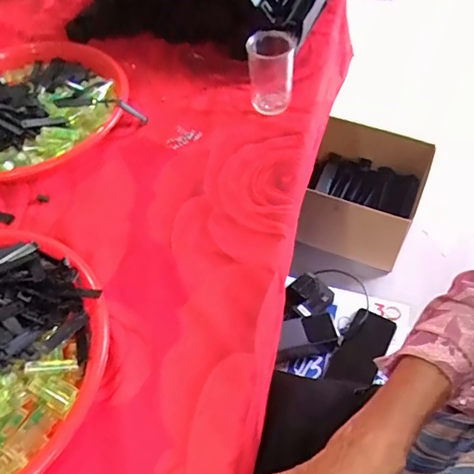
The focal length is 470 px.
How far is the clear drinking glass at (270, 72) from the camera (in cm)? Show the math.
Endpoints: (271, 30), (271, 115)
Real size ≈ 9.8 cm
Apparent size = 115 - 30 = 85 px
Depth = focal length · real size / apparent size = 470 · 9.8 / 85 = 54.2 cm
